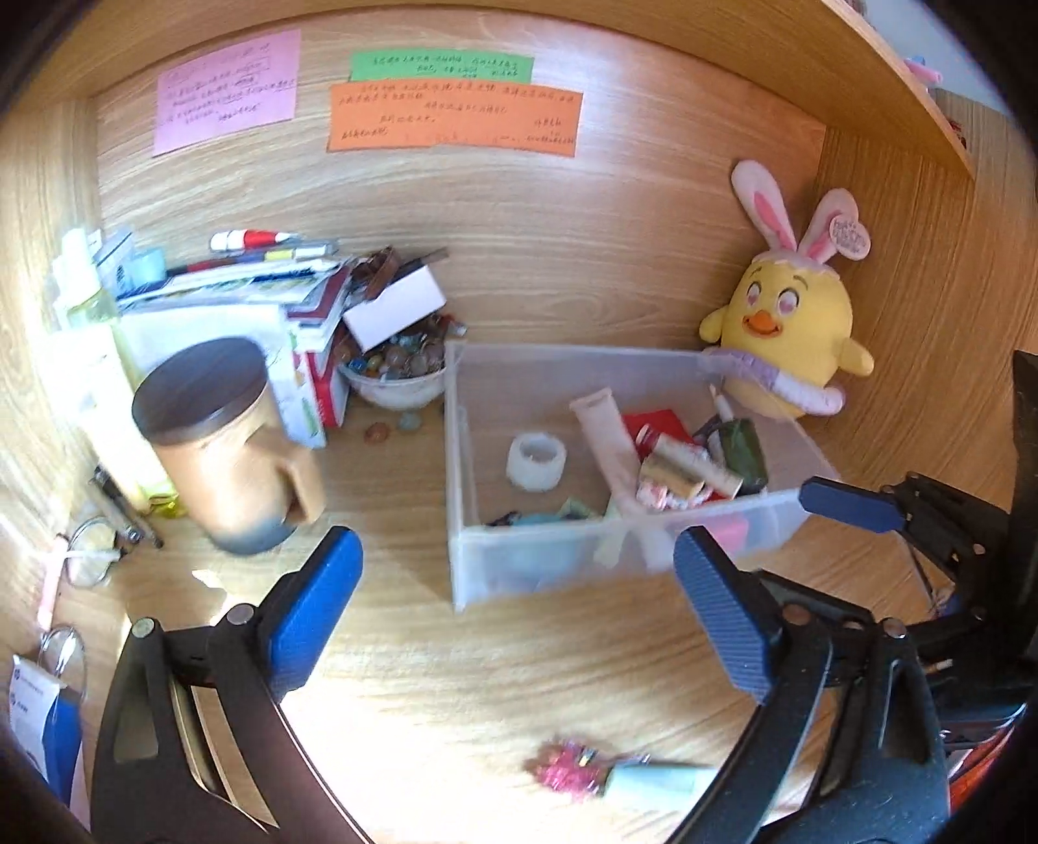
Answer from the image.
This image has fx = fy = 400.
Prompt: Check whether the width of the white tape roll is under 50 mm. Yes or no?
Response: yes

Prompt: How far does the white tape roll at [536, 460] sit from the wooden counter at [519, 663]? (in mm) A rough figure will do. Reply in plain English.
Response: Best guess: 141 mm.

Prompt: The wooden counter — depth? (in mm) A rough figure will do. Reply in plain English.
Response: Roughly 187 mm from the viewpoint.

